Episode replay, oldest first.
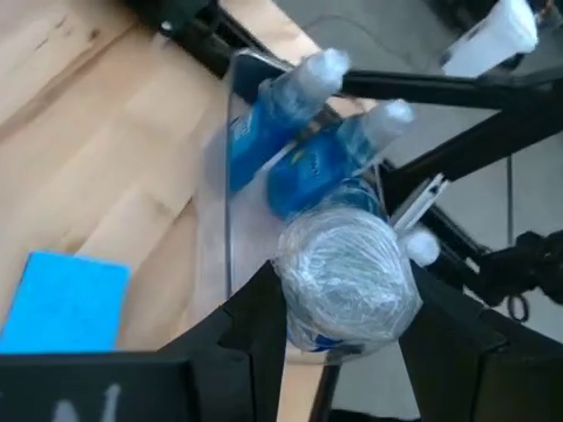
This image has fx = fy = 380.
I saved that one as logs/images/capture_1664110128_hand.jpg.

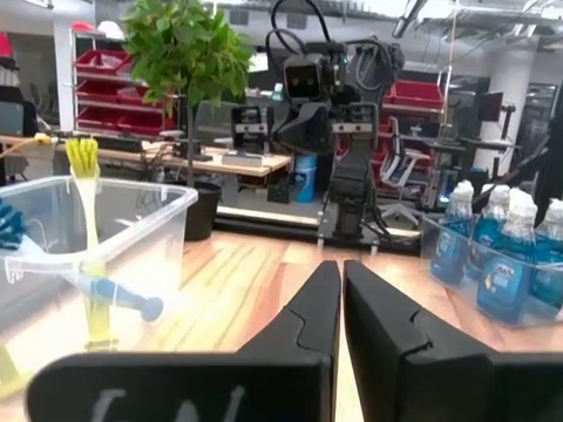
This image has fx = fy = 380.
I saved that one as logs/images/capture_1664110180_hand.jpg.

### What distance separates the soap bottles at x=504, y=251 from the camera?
50.8 cm

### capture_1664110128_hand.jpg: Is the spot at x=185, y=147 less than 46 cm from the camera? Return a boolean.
true

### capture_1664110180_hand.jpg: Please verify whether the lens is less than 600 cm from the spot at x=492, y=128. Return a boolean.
true

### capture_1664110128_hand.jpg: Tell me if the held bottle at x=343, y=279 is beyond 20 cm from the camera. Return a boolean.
false

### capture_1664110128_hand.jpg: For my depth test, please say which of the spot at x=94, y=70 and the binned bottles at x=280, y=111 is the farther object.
the spot at x=94, y=70

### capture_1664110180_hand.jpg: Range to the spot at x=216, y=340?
43.1 cm

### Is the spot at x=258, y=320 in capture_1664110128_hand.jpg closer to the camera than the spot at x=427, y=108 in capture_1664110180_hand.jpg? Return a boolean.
true

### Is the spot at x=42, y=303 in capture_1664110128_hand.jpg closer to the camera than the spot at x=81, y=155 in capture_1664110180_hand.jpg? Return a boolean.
true

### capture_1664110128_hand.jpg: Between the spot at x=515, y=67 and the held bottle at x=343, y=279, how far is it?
446.3 cm

